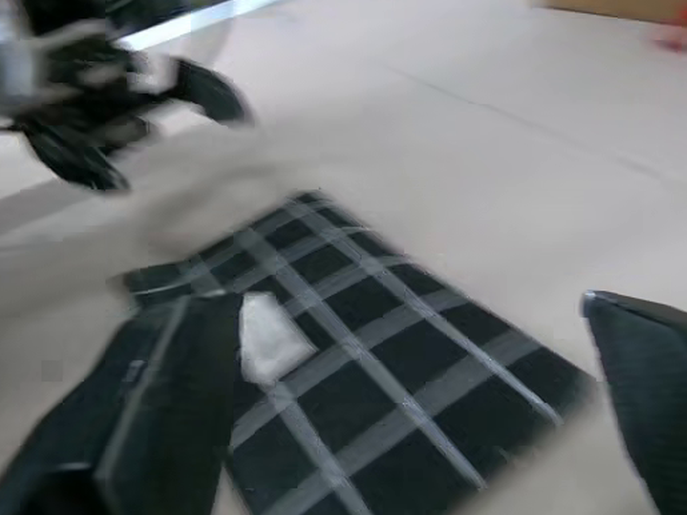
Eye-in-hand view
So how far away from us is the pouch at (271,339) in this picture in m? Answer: 0.250m
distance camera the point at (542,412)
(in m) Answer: 0.187m
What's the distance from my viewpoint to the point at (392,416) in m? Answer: 0.202m
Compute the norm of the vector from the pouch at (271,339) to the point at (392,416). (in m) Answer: 0.075m
